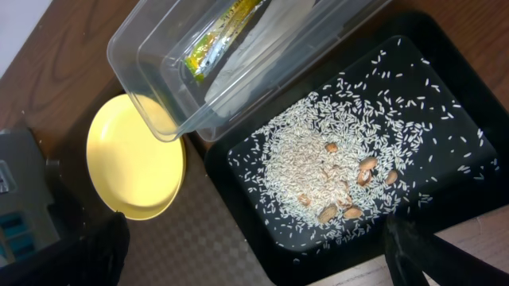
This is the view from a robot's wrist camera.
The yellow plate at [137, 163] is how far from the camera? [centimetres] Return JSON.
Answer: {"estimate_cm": 39.6}
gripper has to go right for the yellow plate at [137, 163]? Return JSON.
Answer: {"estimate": false}
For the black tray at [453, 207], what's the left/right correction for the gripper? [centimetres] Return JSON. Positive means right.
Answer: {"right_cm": 19.6}
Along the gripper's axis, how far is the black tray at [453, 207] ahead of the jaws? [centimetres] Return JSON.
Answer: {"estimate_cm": 13.0}
